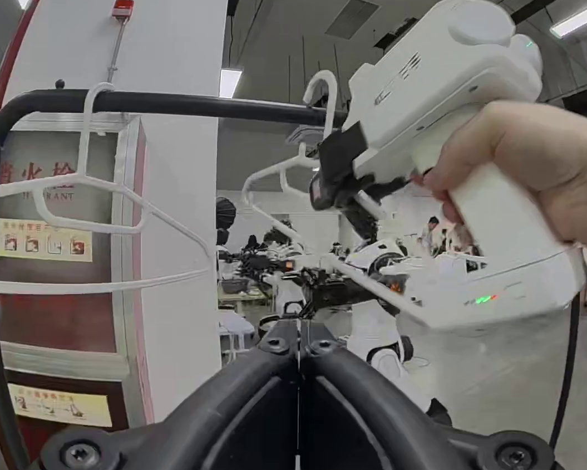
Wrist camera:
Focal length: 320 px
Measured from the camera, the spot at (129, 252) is 89.7 centimeters away.
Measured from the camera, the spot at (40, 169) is 79.7 centimeters away.
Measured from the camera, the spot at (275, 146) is 605.5 centimeters away.
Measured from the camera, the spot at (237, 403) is 6.9 centimeters away.
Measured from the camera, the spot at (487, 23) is 12.4 centimeters away.
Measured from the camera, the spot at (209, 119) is 122.0 centimeters away.
